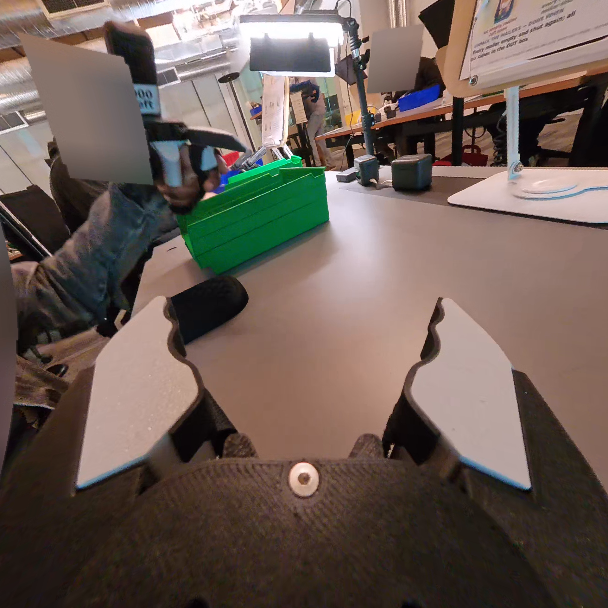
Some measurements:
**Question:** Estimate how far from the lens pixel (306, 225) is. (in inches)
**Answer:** 20.4in or so.

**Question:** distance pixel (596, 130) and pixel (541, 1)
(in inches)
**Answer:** 69.7in

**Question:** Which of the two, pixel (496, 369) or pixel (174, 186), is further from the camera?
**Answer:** Pixel (174, 186), by depth.

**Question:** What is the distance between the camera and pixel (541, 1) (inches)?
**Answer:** 11.5in, roughly.

